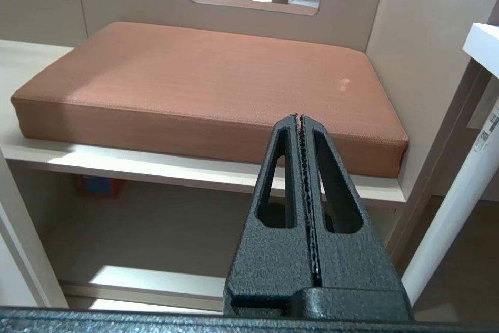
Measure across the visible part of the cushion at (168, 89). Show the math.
True size ≈ 65.0 cm
Edge pixels: (36, 75), (397, 115)
Size in the image = √((397 - 36)² + (115 - 75)²) = 363 px
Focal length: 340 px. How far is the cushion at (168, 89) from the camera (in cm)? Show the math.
Depth = focal length × true size / size in the image = 340 × 65.0 / 363 = 60.9 cm
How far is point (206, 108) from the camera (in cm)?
56.2
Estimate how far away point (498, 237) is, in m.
1.009
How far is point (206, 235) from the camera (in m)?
0.866
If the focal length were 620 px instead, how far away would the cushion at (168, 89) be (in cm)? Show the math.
Depth = focal length × true size / size in the image = 620 × 65.0 / 363 = 111.0 cm
